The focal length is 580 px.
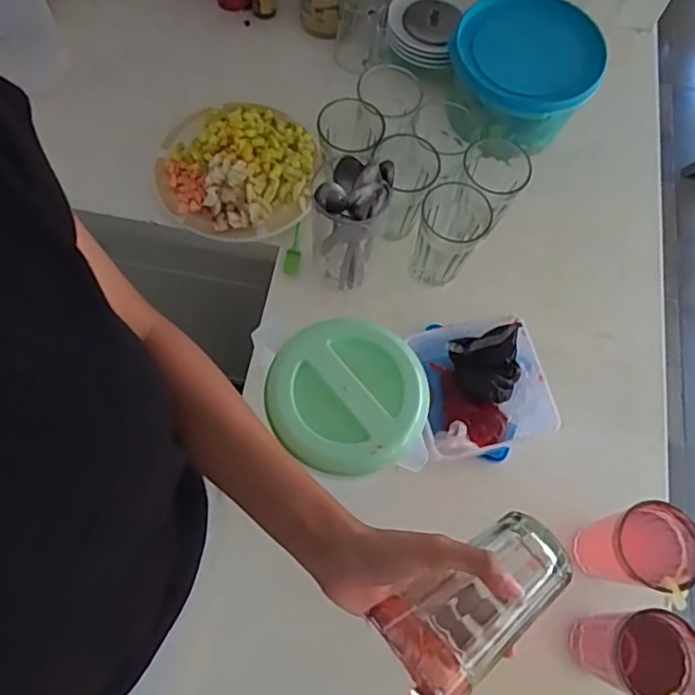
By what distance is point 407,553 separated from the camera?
0.367 meters

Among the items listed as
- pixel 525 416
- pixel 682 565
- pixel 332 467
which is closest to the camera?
pixel 332 467

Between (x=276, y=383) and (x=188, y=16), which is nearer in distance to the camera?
(x=276, y=383)

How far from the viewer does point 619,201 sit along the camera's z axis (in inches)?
33.45

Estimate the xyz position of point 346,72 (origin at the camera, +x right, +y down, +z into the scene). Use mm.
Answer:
(-2, -405, 860)

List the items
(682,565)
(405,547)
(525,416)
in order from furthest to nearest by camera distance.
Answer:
(525,416) → (682,565) → (405,547)

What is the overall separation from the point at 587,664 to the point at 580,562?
9.9cm

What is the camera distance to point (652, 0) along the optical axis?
90.9 cm

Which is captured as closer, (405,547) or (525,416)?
(405,547)

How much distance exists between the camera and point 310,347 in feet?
1.509

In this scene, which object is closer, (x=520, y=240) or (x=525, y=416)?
(x=525, y=416)

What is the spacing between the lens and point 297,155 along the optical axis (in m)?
0.756

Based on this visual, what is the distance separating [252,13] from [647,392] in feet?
2.522

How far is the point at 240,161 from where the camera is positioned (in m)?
0.733

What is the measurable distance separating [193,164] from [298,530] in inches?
20.82

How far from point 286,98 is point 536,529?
2.329 feet

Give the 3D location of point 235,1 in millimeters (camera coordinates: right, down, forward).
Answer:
(-168, -516, 871)

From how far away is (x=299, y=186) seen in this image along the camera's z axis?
75.2 cm

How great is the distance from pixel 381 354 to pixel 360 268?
0.273 metres

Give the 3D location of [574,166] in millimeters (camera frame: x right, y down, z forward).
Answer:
(340, -271, 875)

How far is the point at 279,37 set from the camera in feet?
2.884

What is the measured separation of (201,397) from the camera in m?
0.406

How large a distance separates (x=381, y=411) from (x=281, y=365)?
8.5 cm
